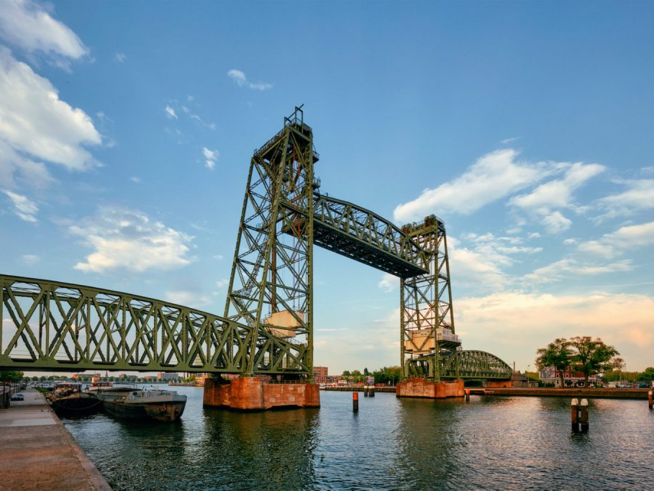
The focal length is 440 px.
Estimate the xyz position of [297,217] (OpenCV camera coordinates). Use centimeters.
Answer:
(-420, -391, 6221)

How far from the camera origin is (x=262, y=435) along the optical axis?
33.6 meters

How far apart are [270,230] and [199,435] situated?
90.2 feet

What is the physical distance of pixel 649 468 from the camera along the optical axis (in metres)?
25.0

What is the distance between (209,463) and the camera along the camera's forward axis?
24.6 metres

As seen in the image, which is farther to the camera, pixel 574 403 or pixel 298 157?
pixel 298 157

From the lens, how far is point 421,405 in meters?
69.2

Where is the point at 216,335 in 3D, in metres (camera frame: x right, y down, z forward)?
(-12.65, 10.20, 50.01)

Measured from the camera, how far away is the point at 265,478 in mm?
21559

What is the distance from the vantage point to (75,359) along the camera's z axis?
3876cm

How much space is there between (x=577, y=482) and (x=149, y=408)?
3705 centimetres

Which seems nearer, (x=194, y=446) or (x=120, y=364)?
(x=194, y=446)

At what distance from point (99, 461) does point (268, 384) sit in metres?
29.3

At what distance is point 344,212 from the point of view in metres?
69.2

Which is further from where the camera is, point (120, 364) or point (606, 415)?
point (606, 415)

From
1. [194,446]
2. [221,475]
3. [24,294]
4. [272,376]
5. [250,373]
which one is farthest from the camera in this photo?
[272,376]

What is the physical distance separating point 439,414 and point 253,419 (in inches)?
958

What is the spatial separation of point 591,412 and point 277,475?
168ft

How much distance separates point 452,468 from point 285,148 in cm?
4561

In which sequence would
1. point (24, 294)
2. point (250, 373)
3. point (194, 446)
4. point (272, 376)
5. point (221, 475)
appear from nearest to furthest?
point (221, 475)
point (194, 446)
point (24, 294)
point (250, 373)
point (272, 376)

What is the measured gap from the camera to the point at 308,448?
29601 millimetres

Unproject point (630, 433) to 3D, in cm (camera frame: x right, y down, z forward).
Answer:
(2570, 1588, 3831)

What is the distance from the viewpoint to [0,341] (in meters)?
34.5
